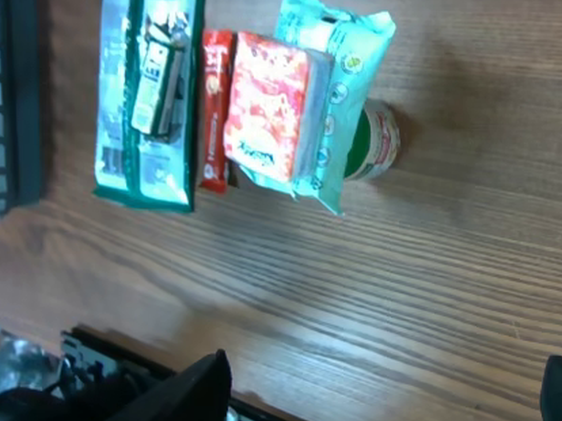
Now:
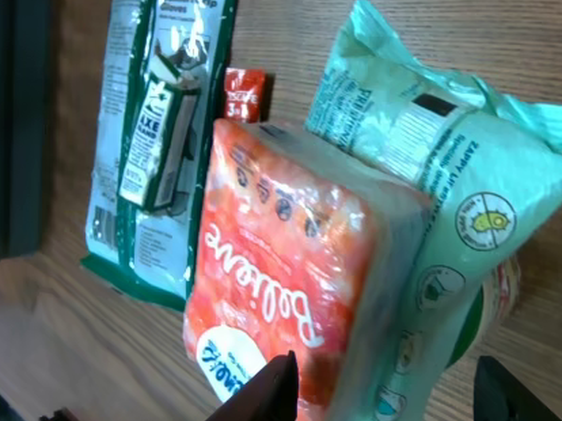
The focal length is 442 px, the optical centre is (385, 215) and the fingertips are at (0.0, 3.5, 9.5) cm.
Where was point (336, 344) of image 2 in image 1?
[299, 111]
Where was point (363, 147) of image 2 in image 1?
[301, 41]
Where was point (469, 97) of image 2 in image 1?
[343, 17]
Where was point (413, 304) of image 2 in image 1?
[328, 101]
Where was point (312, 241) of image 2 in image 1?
[286, 69]
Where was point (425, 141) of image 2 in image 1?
[326, 35]
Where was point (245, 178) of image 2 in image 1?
[255, 52]
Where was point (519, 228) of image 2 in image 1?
[365, 64]
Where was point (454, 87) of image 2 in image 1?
[338, 14]
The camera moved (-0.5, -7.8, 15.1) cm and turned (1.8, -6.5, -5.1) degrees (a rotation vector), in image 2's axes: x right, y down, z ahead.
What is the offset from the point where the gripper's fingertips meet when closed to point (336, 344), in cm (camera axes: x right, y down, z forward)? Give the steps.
Match in image 1: (299, 111)
Lens distortion: small
With the camera's turn undone = (299, 111) rotated by (-1.8, 6.5, 5.1) degrees = (359, 122)
Parallax in y = 122 - 344 = -222 px
Pixels from centre = 122 - 215 = -93 px
Depth = (focal length * move down - pixels from centre * move ahead) / parallax = (442 * (-7.8) - (-93) * 15.1) / (-222) = (-3447.6 - (-1404.3)) / (-222) = -2043.3 / (-222) = 9.2 cm
Right of the camera = (x - centre x) * depth / focal length = (336 - 385) * 9.2 / 442 = -1.0 cm
Down from the camera = (y - centre y) * depth / focal length = (344 - 215) * 9.2 / 442 = 2.7 cm
Offset = (right, down, depth) - fingertips = (-1.0, 2.7, 9.2) - (0.0, 3.5, 9.5) = (-1.0, -0.8, -0.3) cm
Between the fingers? yes
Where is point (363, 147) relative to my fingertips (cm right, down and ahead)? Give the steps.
Match in image 1: (301, 41)
Lens distortion: small
With the camera's turn undone = (301, 41) rotated by (-1.8, 6.5, 5.1) degrees = (367, 55)
Parallax in y = 55 - 147 = -92 px
Pixels from centre = 55 - 215 = -160 px
Depth = (focal length * move down - pixels from centre * move ahead) / parallax = (442 * (-7.8) - (-160) * 15.1) / (-92) = (-3447.6 - (-2416)) / (-92) = -1031.6 / (-92) = 11.2 cm
Right of the camera = (x - centre x) * depth / focal length = (363 - 385) * 11.2 / 442 = -0.6 cm
Down from the camera = (y - centre y) * depth / focal length = (147 - 215) * 11.2 / 442 = -1.7 cm
Offset = (right, down, depth) - fingertips = (-0.6, -1.7, 11.2) - (0.0, 3.5, 9.5) = (-0.6, -5.2, 1.7) cm
Between the fingers? no
